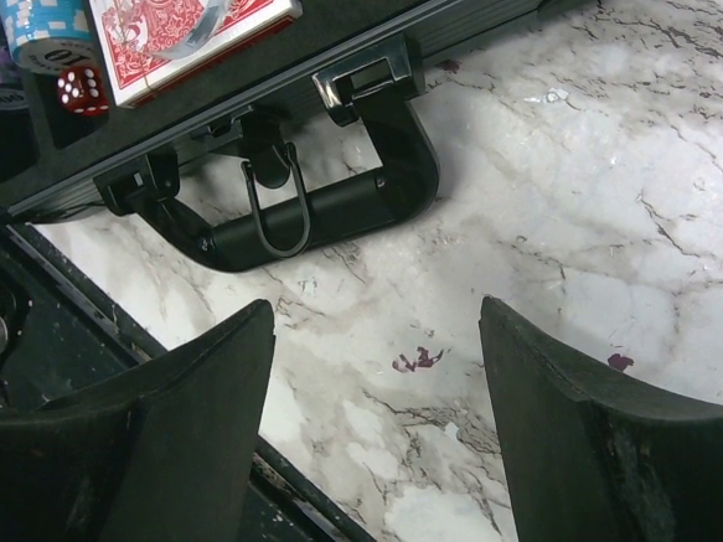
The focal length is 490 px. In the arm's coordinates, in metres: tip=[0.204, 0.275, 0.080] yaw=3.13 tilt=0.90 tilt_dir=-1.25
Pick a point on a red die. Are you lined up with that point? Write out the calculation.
Red die: pixel (82, 94)
Going straight down, the gripper lands at: (442, 287)
Error right in the picture: about -0.156 m
Error up in the picture: about 0.090 m
Picture right, in the arm's axes = (cos(yaw), sin(yaw)) = (cos(3.13), sin(3.13)) = (-1.000, 0.012)
Picture up, in the arm's axes = (-sin(yaw), cos(yaw)) = (-0.012, -1.000)
Move = error right * picture right + error up * picture up = -0.156 * (-1.000, 0.012) + 0.090 * (-0.012, -1.000) = (0.155, -0.092) m
New position = tip + move = (0.204, 0.275) + (0.155, -0.092) = (0.359, 0.183) m
Length of the move = sqrt(0.155^2 + (-0.092)^2) = 0.180 m
Lined up (within 0.02 m)? 0.180 >= 0.02, so no
